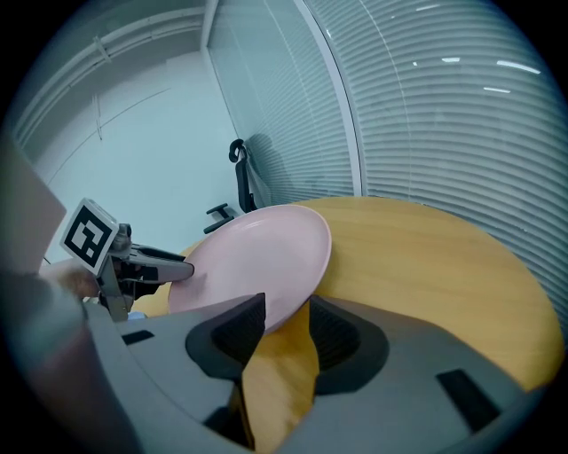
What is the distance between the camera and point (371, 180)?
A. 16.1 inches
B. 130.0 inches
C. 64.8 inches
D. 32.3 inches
A.

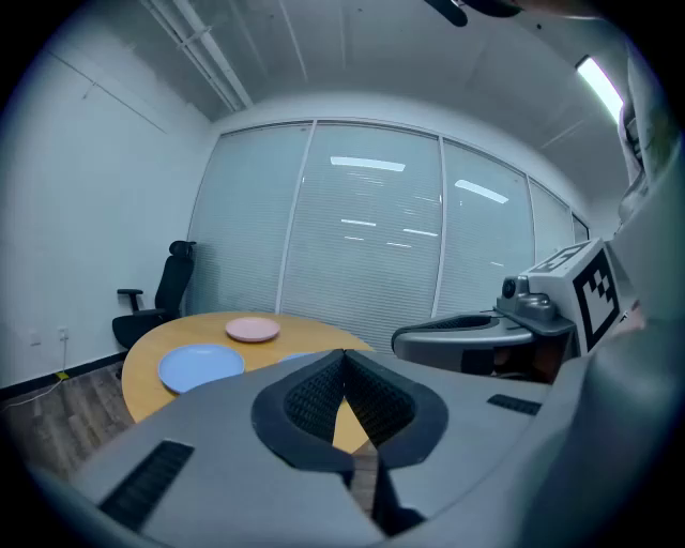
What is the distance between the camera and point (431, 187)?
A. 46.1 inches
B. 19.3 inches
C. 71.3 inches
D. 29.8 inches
A.

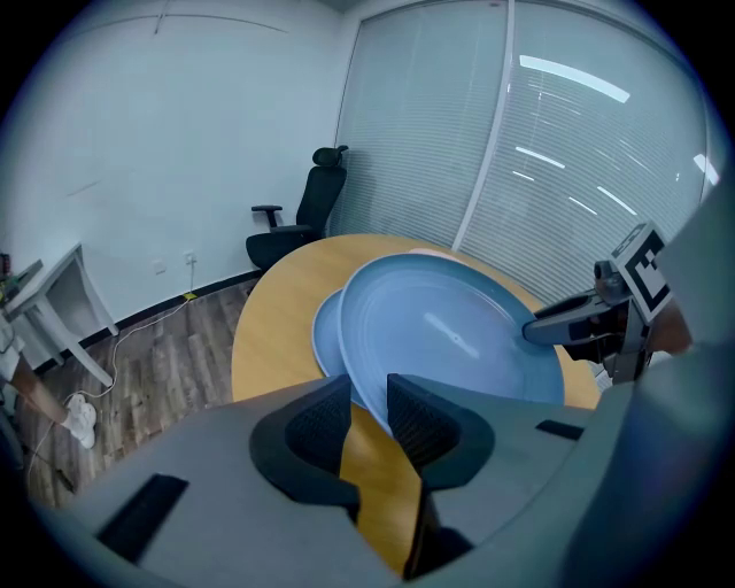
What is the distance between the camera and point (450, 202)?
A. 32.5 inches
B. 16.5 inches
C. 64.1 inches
A.

